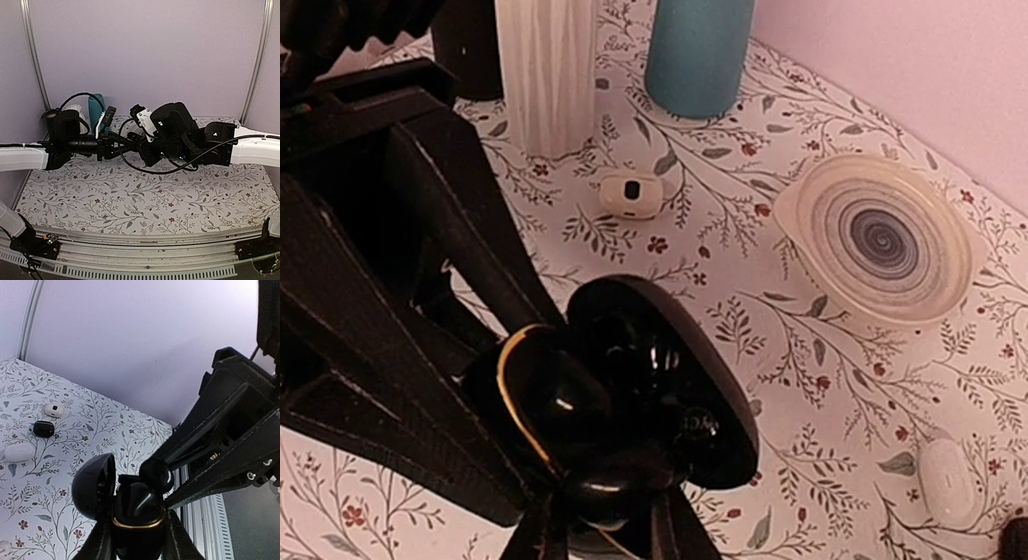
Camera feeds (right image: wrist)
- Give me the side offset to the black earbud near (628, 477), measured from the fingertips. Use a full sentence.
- The left/right gap between the gripper fingers and the black earbud near (628, 477) measures 0.3 cm right.
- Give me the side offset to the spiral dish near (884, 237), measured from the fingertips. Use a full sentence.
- The left/right gap between the gripper fingers and the spiral dish near (884, 237) measures 25.8 cm right.
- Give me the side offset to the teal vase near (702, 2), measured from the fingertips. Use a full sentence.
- The left/right gap between the gripper fingers and the teal vase near (702, 2) measures 8.8 cm right.
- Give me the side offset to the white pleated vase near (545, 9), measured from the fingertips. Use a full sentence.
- The left/right gap between the gripper fingers and the white pleated vase near (545, 9) measures 3.9 cm left.
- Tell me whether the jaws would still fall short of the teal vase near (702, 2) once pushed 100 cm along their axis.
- no
